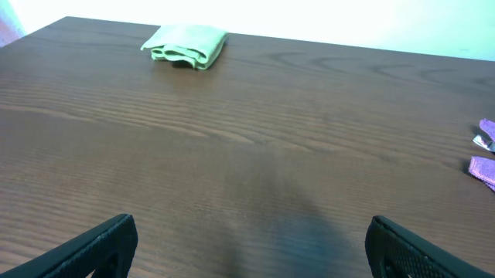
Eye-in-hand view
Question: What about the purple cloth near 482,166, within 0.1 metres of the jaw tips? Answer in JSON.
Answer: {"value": false}

